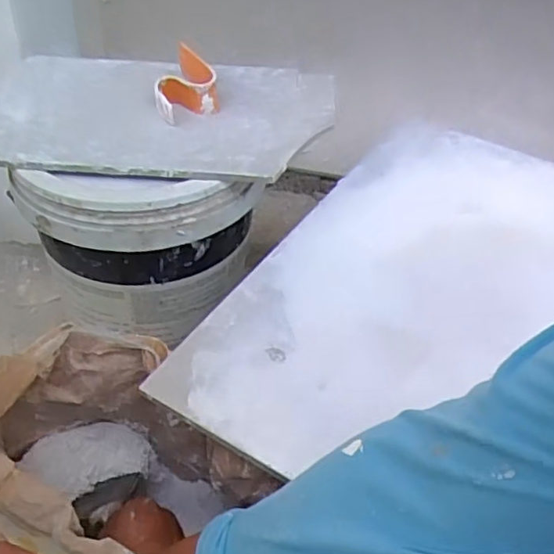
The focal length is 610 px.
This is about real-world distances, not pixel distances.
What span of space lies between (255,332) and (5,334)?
24.24 inches

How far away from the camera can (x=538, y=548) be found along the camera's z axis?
0.270 m

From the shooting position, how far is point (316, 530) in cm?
35.7

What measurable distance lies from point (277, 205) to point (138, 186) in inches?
20.39

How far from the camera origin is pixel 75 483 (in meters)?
0.622

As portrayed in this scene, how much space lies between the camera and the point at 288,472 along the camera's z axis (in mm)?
466

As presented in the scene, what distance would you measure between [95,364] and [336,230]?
307 millimetres

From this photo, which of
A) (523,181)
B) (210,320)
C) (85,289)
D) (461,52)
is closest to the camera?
(210,320)

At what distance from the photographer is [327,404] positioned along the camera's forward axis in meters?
0.521

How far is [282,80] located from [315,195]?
0.334 metres

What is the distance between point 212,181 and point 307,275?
144 millimetres

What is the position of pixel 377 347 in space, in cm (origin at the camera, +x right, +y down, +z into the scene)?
(9.6, 6.8, 58.4)

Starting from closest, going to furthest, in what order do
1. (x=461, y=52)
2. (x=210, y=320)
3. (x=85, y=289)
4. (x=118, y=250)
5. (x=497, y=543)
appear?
(x=497, y=543)
(x=210, y=320)
(x=118, y=250)
(x=85, y=289)
(x=461, y=52)

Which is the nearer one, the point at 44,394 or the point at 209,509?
the point at 44,394

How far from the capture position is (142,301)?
0.737 meters

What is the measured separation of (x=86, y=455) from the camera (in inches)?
24.78

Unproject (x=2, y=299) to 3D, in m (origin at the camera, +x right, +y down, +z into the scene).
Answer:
(-0.481, 0.039, 1.053)

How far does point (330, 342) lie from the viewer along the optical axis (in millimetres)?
574

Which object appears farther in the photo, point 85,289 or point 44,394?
point 85,289

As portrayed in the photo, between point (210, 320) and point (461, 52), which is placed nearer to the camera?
point (210, 320)

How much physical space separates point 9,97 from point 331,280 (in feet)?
1.539

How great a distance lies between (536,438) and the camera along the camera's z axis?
260mm

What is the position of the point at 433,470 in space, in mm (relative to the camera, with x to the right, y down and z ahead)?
(78, 96, 304)
